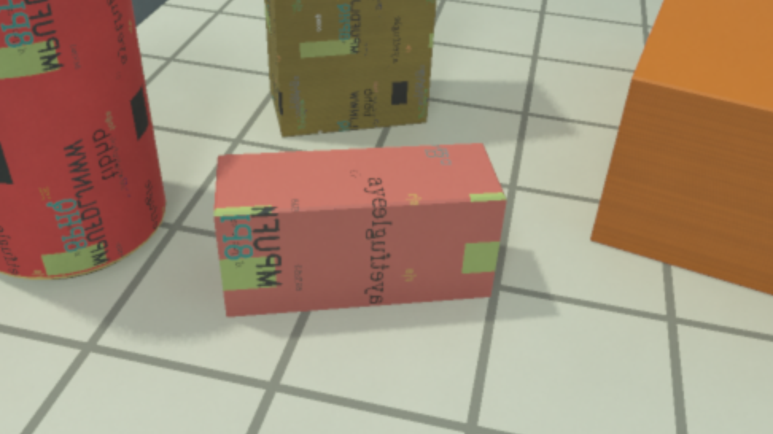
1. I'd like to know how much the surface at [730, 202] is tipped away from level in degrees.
Around 90°.
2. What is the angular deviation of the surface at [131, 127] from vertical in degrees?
Around 0°.
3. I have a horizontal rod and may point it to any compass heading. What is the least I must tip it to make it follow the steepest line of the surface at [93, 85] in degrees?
Around 90°.
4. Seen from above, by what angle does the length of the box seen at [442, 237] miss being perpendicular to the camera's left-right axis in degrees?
Around 81°.
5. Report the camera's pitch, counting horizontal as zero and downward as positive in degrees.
Around 39°.
